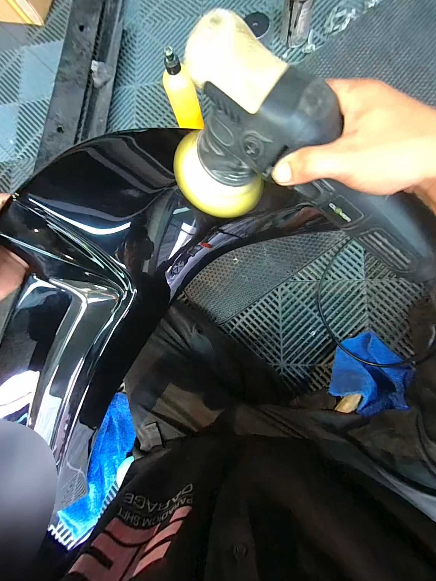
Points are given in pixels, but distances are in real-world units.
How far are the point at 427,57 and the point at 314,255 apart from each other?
0.532 meters

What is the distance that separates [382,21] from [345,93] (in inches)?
28.47

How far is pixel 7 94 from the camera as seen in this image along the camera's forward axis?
76.9cm

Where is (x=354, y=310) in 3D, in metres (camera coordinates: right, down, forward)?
(0.318, 0.048, 0.561)

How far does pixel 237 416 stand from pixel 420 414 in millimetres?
296

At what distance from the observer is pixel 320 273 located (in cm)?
58.0

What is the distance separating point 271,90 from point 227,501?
1.222ft

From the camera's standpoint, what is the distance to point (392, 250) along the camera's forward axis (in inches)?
9.25

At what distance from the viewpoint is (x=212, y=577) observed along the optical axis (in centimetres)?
17.4

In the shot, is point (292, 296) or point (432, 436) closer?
point (432, 436)

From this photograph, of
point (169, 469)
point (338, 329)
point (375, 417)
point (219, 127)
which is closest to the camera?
point (219, 127)

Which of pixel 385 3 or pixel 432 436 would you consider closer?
pixel 432 436

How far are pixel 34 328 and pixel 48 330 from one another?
0.047 ft

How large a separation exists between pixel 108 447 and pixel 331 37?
1172mm

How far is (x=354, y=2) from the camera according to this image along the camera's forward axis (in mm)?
623

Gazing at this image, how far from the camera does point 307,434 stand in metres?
0.401

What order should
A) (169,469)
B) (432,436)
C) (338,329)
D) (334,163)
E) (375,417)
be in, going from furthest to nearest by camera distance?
(338,329) > (375,417) > (432,436) > (169,469) > (334,163)

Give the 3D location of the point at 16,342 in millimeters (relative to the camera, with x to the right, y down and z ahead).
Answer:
(-252, 66, 301)

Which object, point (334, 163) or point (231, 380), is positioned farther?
point (231, 380)

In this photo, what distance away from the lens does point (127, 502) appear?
0.241m

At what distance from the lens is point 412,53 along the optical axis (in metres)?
0.573

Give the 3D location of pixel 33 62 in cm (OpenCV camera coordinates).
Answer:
(-58.6, -72.4, 76.3)

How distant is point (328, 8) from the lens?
0.634m
